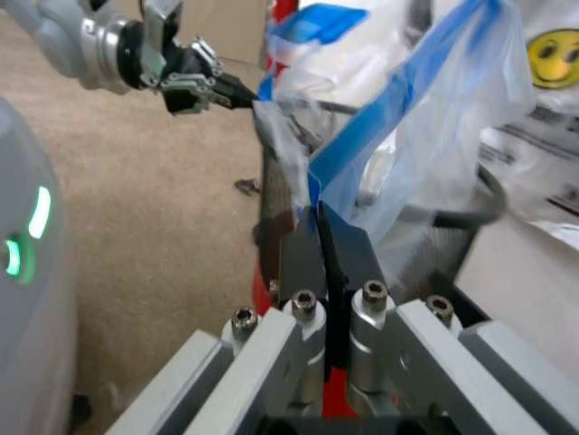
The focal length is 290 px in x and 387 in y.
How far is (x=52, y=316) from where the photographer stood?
0.739 ft

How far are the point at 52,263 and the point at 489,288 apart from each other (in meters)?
0.598

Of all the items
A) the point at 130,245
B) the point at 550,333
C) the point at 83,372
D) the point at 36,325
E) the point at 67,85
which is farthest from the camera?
the point at 67,85

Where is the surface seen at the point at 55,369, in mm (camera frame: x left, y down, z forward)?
(178, 87, 227)

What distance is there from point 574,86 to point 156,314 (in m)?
0.601

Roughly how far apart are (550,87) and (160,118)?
100.6cm

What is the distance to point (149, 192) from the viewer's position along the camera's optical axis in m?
0.669

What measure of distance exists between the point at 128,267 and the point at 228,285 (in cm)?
16.7

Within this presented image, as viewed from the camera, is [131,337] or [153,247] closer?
[131,337]

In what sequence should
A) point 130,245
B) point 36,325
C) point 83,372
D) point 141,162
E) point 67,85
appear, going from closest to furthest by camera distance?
point 36,325 → point 83,372 → point 130,245 → point 141,162 → point 67,85

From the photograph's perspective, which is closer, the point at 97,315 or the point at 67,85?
the point at 97,315

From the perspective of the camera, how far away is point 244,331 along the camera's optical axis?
0.275ft

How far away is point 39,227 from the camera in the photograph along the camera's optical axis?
0.218 metres

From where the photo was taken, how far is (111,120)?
90.6 centimetres

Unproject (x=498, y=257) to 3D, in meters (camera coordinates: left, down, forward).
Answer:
(-0.354, 0.047, 0.481)

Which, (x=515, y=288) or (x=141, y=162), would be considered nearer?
(x=515, y=288)

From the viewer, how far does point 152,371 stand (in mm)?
372

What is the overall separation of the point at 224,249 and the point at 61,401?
13.76 inches

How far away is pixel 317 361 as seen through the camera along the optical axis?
86 mm

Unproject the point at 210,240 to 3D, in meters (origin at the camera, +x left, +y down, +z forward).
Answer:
(0.150, 0.032, 0.593)

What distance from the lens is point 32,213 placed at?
0.212m

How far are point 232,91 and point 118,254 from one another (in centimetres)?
30.5

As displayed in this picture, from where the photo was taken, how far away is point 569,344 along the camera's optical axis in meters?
0.407
